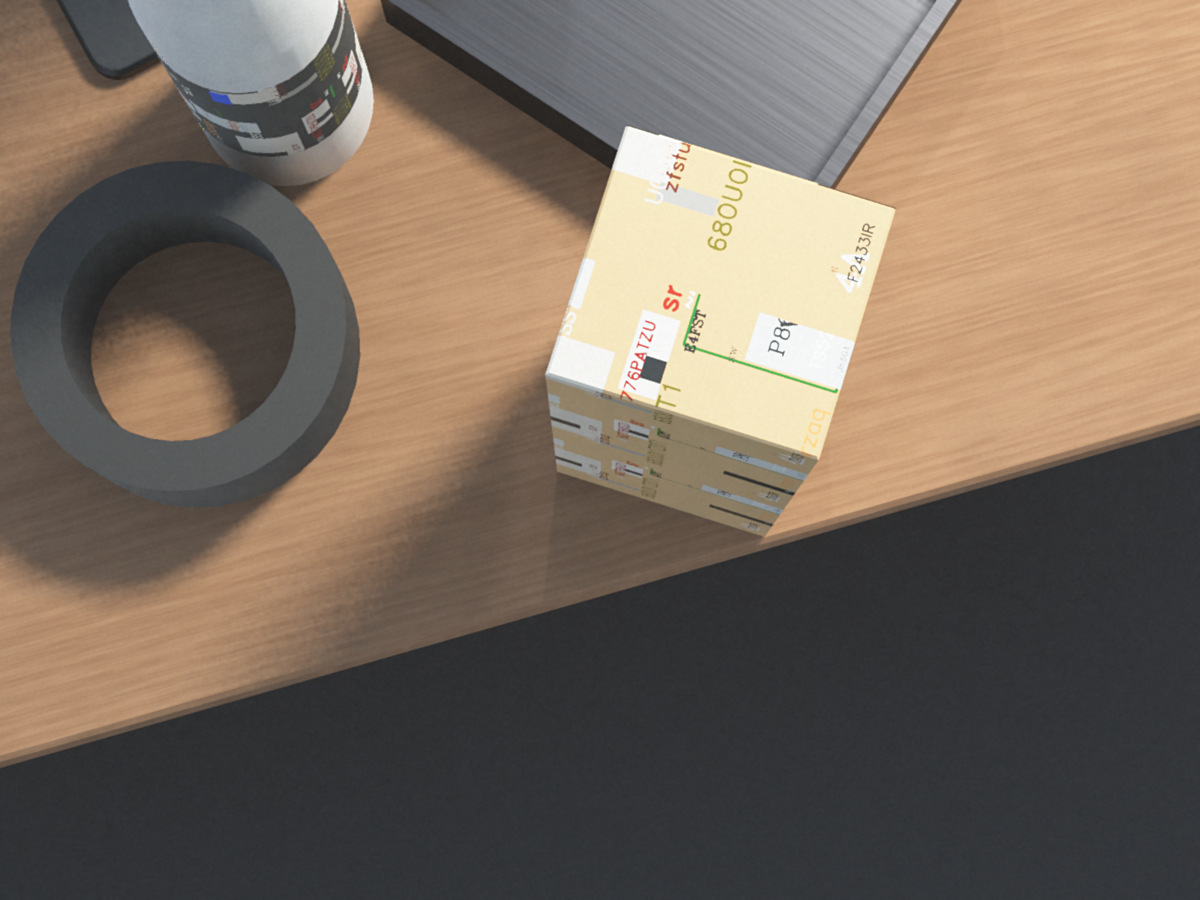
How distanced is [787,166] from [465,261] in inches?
4.56

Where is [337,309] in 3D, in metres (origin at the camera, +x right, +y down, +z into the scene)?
(-0.085, -0.045, 0.782)

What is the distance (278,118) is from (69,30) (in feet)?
0.427

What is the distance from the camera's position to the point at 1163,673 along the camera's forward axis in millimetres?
1643

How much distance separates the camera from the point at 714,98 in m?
0.838

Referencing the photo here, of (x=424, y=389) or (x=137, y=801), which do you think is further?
(x=137, y=801)

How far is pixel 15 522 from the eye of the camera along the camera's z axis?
32.32 inches

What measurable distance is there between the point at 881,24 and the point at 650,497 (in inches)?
7.29

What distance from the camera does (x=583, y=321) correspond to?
2.055ft

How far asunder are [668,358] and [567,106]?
0.207 m

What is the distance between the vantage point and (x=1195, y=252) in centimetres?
83.4

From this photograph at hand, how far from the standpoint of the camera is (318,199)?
2.743 feet

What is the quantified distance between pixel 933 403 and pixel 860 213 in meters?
0.207

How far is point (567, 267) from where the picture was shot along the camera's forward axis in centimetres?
83.3

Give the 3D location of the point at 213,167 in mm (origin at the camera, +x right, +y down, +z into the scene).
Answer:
(-126, -92, 788)

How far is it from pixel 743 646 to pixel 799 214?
3.391 feet

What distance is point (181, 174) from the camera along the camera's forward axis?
2.585 feet

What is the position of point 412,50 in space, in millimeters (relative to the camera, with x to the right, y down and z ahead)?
(-65, -139, 843)

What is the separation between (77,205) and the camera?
0.786 metres

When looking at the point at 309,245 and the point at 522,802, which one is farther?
the point at 522,802

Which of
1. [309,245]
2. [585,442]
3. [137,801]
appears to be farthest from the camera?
[137,801]

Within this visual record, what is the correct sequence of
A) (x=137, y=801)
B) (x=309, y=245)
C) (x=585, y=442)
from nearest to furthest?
(x=585, y=442) → (x=309, y=245) → (x=137, y=801)

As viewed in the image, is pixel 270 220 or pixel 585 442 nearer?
pixel 585 442
